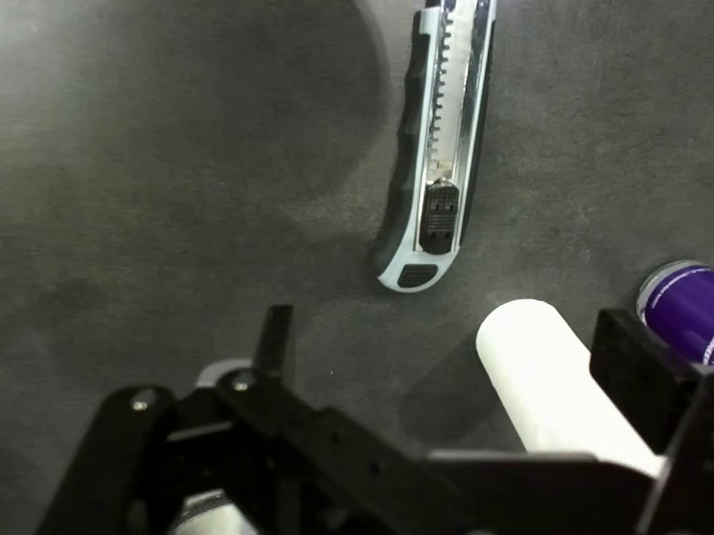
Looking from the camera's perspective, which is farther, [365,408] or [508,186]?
[365,408]

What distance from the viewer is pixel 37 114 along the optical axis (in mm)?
246

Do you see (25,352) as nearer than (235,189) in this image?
No

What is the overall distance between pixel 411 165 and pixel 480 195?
1.85 inches

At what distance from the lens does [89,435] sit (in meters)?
0.10

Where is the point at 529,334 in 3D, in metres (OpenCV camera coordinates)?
(0.091, 0.036, 0.290)

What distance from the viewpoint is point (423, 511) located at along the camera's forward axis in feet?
0.24

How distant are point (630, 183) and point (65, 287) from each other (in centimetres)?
30.3

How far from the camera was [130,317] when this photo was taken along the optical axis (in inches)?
11.59

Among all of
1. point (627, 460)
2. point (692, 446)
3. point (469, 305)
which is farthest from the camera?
point (469, 305)

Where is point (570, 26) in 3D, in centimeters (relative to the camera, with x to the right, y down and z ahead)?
(9.9, -11.2, 25.6)

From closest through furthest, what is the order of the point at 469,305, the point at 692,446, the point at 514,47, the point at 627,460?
the point at 692,446 → the point at 627,460 → the point at 514,47 → the point at 469,305

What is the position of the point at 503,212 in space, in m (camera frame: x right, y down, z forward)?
(0.078, -0.029, 0.291)

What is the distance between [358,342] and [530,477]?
22.8 centimetres

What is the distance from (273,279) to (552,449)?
15.9 centimetres

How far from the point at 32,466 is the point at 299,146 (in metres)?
0.26

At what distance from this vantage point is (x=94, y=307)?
0.29 meters

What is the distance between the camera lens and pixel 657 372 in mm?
131

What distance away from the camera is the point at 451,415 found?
348 millimetres

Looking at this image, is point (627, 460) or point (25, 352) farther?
point (25, 352)

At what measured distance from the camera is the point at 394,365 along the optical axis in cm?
32.6

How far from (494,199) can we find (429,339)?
9.0 centimetres

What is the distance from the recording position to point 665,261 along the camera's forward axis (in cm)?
31.5
